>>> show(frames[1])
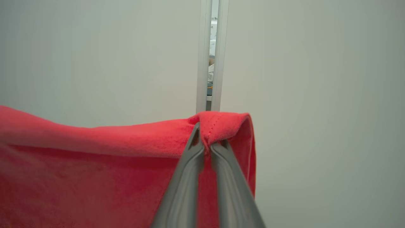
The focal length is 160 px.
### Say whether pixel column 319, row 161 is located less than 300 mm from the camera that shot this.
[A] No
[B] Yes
A

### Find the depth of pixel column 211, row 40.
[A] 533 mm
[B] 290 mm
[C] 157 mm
A

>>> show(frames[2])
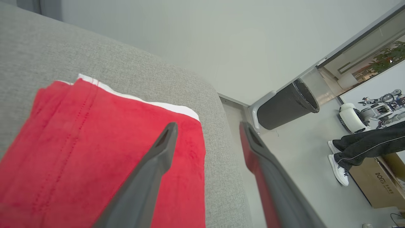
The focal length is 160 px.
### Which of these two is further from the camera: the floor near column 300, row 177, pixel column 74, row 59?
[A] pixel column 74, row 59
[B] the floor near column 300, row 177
B

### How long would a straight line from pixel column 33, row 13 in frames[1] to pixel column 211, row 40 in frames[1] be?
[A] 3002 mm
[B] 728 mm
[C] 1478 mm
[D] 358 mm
B

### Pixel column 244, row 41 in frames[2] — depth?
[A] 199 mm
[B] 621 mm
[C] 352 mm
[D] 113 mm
B

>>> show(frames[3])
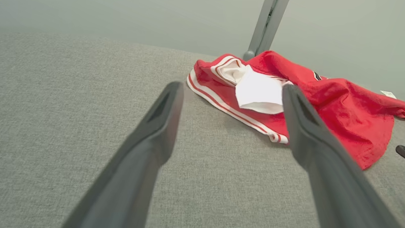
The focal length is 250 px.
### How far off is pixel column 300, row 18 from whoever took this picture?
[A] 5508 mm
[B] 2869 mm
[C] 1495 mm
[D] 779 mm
D

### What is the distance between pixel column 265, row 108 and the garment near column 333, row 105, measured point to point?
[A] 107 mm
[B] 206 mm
A

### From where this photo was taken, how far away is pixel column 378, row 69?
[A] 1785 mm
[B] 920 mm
B

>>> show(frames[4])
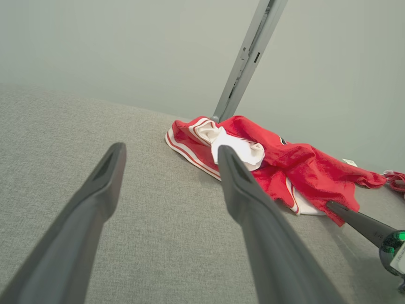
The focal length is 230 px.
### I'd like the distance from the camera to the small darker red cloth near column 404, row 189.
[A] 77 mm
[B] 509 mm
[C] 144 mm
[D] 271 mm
B

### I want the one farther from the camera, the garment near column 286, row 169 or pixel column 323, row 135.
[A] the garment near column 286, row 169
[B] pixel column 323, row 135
B

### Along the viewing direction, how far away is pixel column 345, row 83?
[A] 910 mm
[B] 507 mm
A

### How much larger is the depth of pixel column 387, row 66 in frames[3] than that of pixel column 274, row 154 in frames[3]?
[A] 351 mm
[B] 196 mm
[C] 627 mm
C

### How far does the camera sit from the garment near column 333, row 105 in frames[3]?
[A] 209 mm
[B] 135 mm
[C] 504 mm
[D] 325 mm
D

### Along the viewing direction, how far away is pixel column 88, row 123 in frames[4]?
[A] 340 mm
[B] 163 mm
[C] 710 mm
A

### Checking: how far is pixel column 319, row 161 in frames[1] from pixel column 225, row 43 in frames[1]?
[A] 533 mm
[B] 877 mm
A

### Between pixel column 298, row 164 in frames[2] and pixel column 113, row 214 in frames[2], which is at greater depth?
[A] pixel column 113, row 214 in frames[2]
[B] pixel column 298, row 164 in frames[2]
B

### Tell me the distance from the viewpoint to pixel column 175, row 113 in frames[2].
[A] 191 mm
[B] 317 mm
A

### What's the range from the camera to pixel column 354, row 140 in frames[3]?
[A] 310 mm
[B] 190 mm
A

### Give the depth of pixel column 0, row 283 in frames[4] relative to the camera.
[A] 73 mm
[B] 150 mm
B

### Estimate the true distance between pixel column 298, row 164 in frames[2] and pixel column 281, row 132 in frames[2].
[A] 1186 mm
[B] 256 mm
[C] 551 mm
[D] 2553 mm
B

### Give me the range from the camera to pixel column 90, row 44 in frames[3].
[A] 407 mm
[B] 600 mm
A

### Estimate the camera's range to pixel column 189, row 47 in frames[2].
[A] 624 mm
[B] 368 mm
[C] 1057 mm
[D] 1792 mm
A

